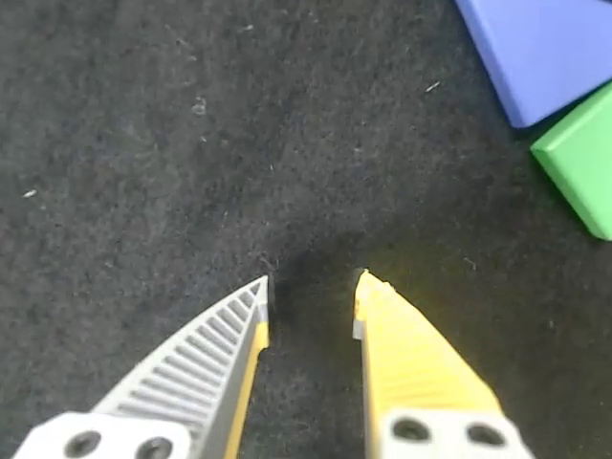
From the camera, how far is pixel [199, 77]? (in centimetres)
around 11.8 cm
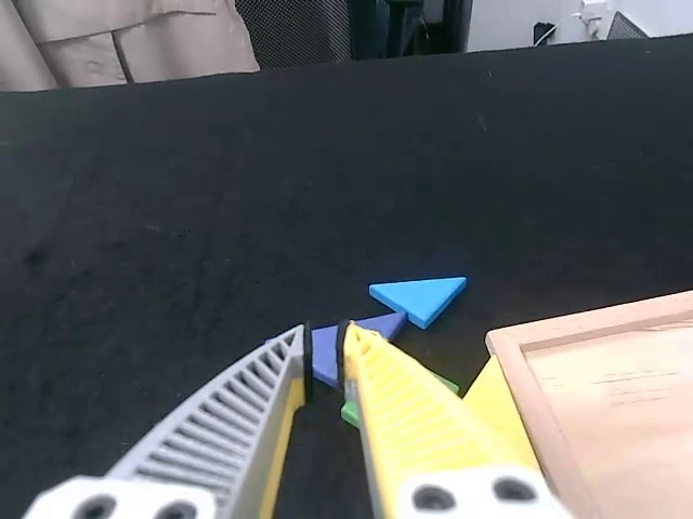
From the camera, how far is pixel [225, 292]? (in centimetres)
around 25.5 cm
